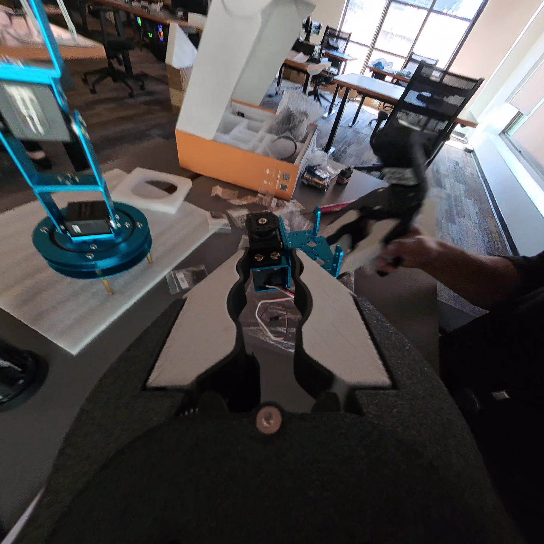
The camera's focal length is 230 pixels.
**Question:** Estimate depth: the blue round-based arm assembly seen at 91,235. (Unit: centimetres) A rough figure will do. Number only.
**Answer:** 27

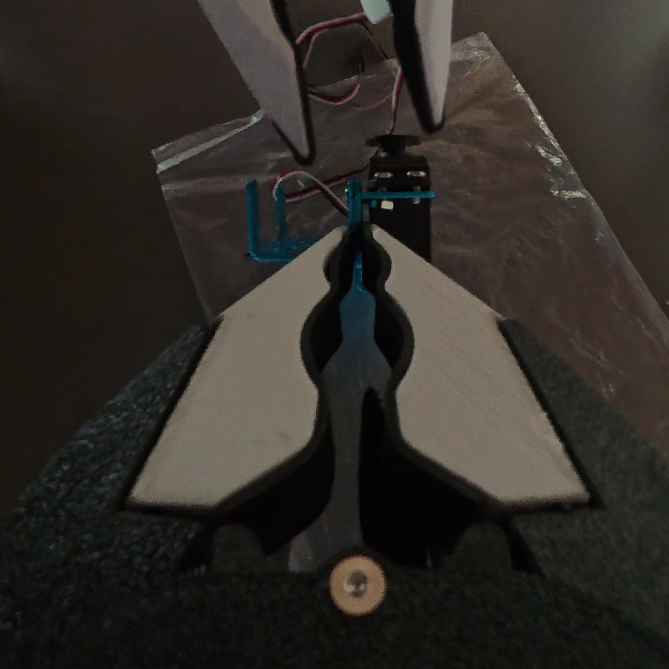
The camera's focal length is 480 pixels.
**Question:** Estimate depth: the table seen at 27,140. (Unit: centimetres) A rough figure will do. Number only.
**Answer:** 23

